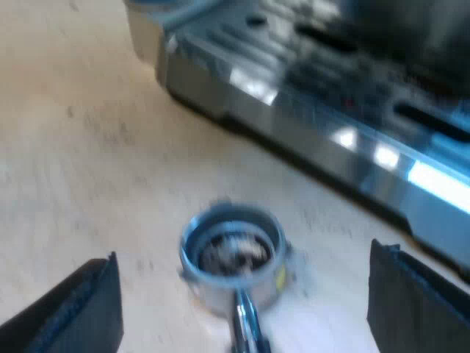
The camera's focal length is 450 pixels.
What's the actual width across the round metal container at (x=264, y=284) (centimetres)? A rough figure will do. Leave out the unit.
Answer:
6
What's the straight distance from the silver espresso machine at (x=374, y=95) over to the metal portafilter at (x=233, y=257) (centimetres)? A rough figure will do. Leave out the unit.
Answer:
15
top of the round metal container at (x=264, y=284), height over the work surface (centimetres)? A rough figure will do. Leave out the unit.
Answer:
4
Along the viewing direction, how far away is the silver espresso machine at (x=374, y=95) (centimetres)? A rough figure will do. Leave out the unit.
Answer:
31
